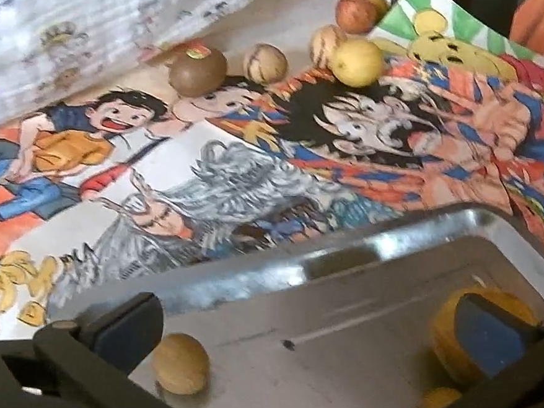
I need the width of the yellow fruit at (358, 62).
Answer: 56 millimeters
